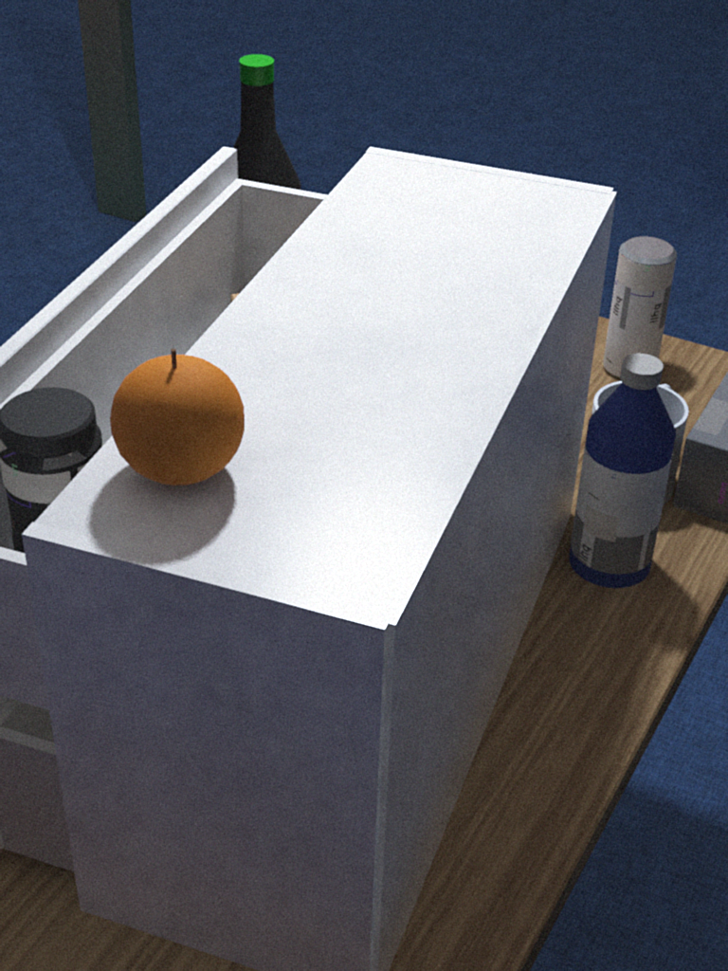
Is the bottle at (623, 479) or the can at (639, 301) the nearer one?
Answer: The bottle
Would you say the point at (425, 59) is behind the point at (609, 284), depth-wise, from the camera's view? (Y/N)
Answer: Y
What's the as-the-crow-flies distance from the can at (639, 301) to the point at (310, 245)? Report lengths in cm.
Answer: 48 cm
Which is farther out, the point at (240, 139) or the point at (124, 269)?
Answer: The point at (240, 139)
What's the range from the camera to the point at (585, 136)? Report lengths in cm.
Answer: 372 cm
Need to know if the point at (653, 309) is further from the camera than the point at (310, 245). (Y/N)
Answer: Y
